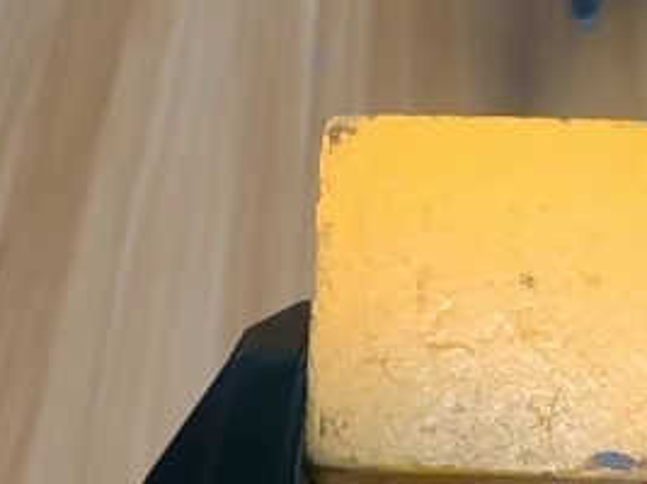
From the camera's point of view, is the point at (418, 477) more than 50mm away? yes
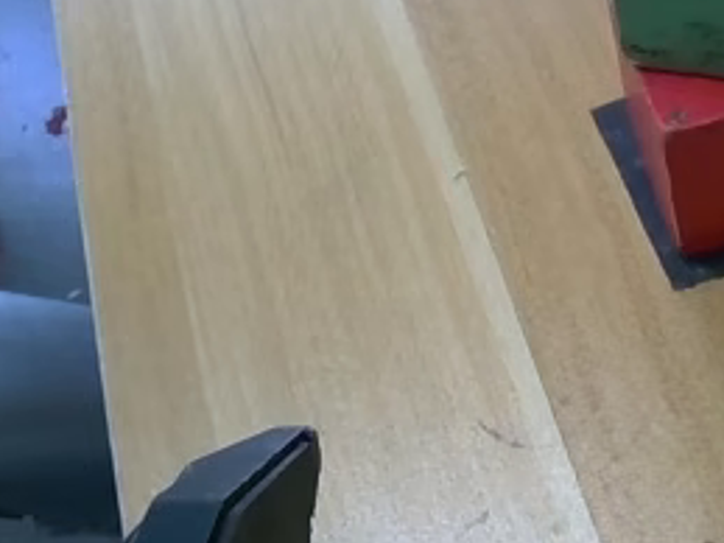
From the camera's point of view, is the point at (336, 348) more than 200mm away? yes
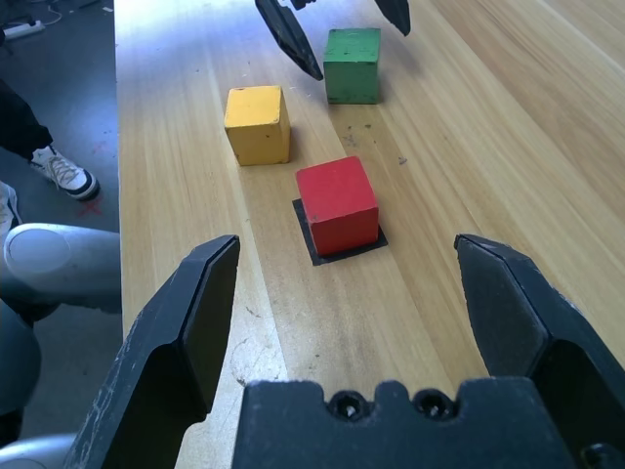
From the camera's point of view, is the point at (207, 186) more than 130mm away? yes
